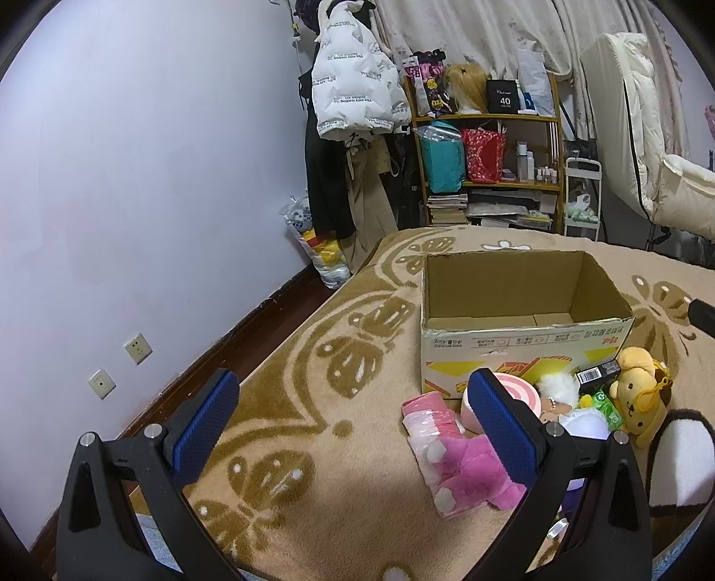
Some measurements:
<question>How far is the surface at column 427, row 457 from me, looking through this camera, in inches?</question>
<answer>Somewhere near 8.4 inches.</answer>
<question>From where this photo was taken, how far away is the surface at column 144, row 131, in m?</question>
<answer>It's about 0.625 meters away.</answer>
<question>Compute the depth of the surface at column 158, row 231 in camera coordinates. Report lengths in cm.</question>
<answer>Estimated at 77.7 centimeters.</answer>
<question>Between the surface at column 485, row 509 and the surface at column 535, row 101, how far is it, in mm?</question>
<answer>roughly 1365 millimeters</answer>
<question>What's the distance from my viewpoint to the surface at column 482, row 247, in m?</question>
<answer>The camera is 0.566 meters from the surface at column 482, row 247.</answer>
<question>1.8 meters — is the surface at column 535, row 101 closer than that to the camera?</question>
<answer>yep</answer>
